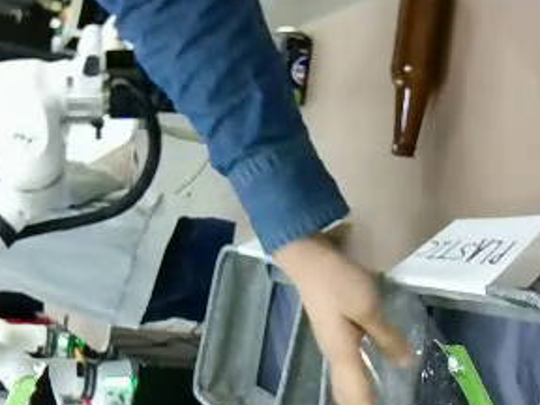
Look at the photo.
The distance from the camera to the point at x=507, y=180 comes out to 579 millimeters.
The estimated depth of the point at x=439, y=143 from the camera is 657 millimeters.
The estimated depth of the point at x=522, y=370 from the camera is 504 millimeters.
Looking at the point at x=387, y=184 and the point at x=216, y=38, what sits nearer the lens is the point at x=216, y=38.
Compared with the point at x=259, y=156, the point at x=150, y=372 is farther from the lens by 1047 millimeters.
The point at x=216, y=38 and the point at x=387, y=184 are 268 millimeters apart.
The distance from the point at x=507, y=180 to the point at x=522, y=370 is 167 millimeters.
